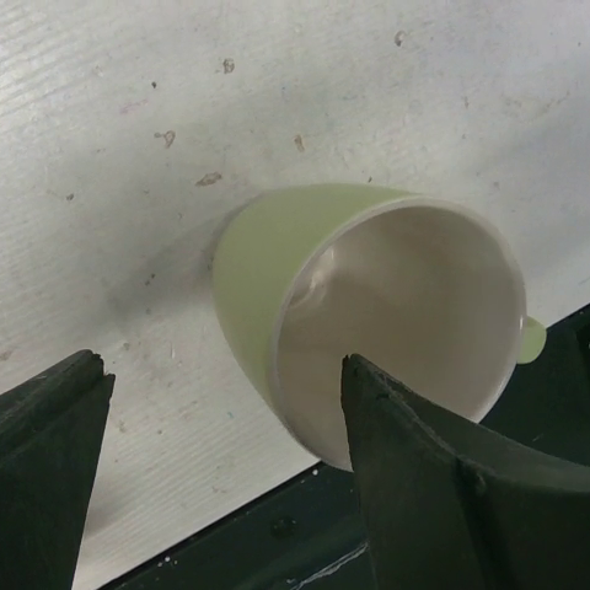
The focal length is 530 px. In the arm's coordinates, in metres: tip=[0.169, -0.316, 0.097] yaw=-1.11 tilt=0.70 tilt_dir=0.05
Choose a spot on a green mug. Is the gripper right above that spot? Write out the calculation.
Green mug: at (363, 269)
Where the gripper would land: (166, 292)
Gap right in the image ≈ 0.076 m
Gap up in the image ≈ 0.011 m
Image right, in the arm's axes = (cos(yaw), sin(yaw)) = (cos(-1.11), sin(-1.11)) = (0.445, -0.896)
Image up, in the arm's axes = (-sin(yaw), cos(yaw)) = (0.896, 0.445)
Move = gap right · image right + gap up · image up = 0.076 · (0.445, -0.896) + 0.011 · (0.896, 0.445) = (0.044, -0.063) m
Target = tip + move = (0.169, -0.316) + (0.044, -0.063) = (0.213, -0.379) m
Distance to move = √(0.044² + (-0.063)²) = 0.077 m
Lined up (within 0.02 m)? 0.077 ≥ 0.02, so no
